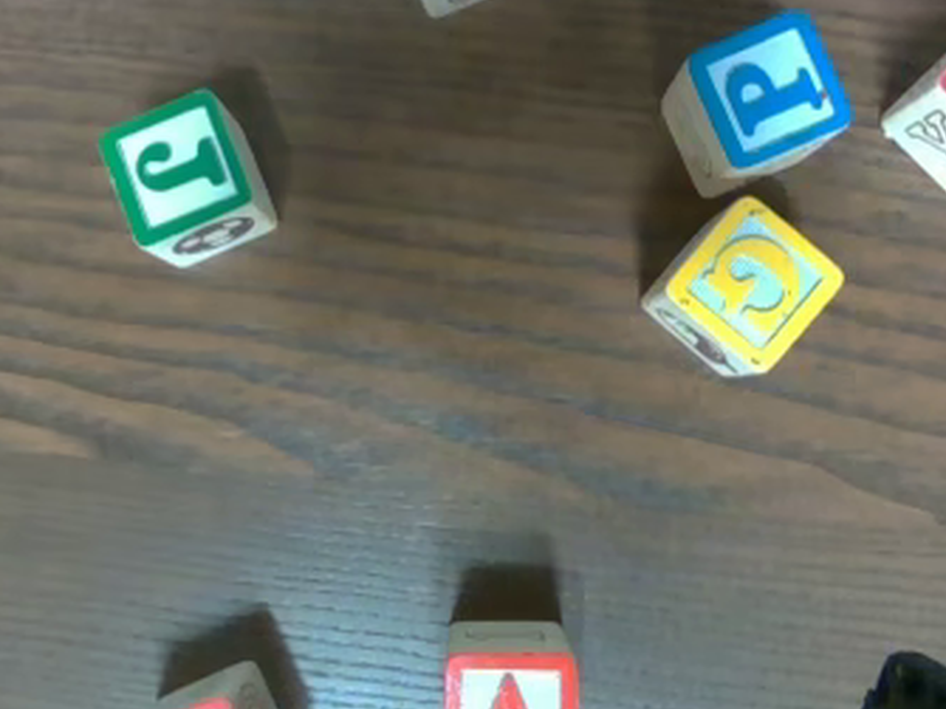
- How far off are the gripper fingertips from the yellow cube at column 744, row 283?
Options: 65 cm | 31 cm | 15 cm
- 15 cm
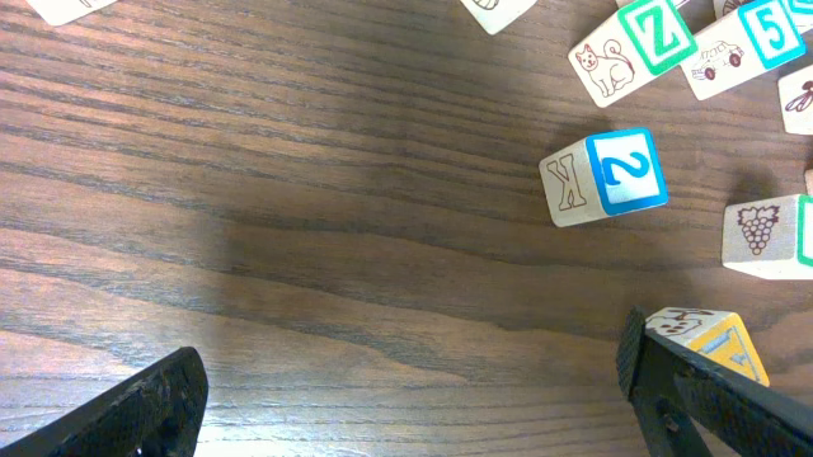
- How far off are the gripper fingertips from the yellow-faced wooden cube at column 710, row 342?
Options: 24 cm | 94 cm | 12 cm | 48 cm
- 12 cm
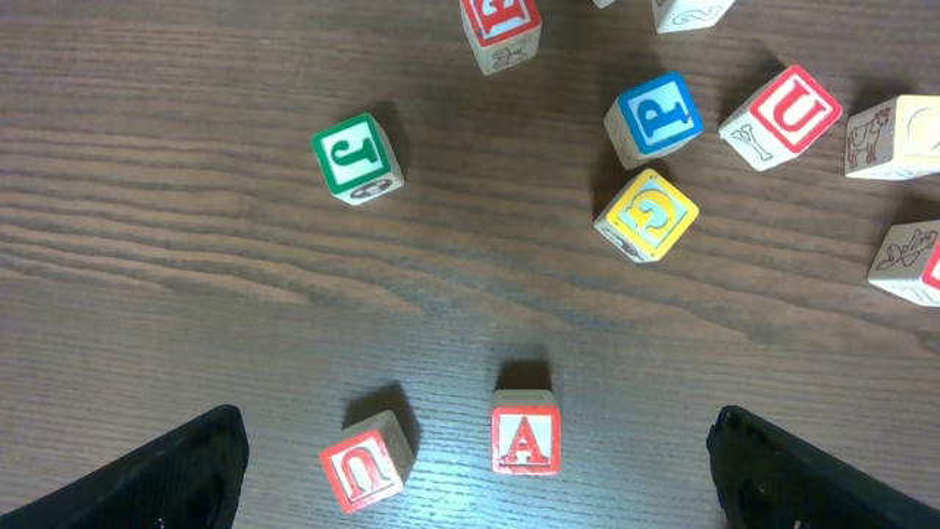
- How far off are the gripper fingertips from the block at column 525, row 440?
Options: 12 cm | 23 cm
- 12 cm
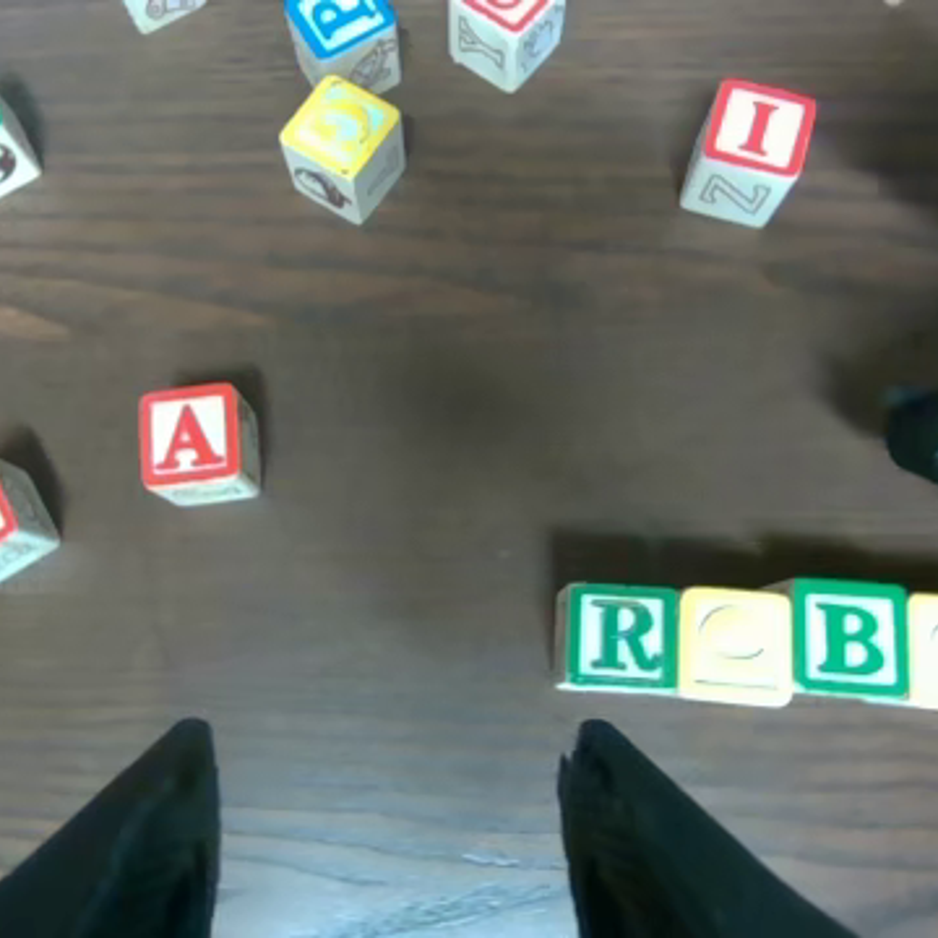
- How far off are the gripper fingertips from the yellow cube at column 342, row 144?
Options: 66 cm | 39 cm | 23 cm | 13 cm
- 23 cm
